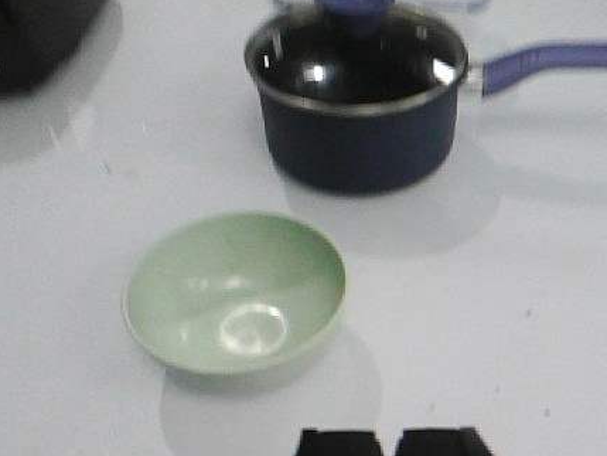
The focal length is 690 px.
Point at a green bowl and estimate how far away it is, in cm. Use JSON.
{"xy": [238, 296], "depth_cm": 49.4}
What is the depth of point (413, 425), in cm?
42.5
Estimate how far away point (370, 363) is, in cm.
45.5
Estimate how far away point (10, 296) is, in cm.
48.9
